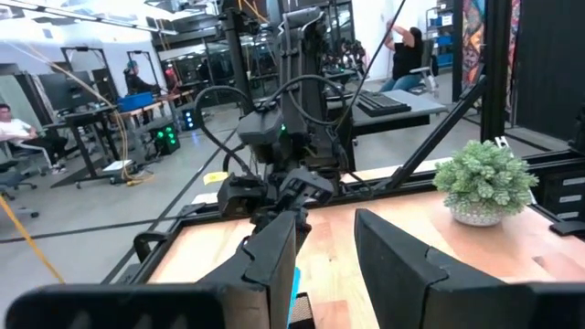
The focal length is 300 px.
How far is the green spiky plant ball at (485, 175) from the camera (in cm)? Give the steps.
Real span ≈ 11.7 cm
Opposite edges: (481, 211), (490, 142)
Apparent span = √((490 − 481)² + (211 − 142)²) = 70 px
Distance = focal length × real span / apparent span = 300 × 11.7 / 70 = 50.1 cm
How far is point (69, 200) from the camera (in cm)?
343.7
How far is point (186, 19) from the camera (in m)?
4.828
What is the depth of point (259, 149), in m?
0.401
